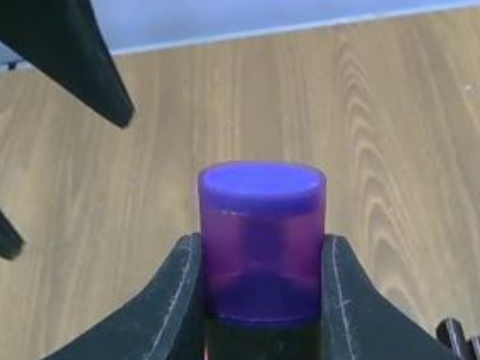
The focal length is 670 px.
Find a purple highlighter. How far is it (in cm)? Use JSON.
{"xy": [262, 210], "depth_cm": 12.5}
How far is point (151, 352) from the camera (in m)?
0.08
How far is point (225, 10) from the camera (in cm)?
60.6
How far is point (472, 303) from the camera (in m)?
0.39
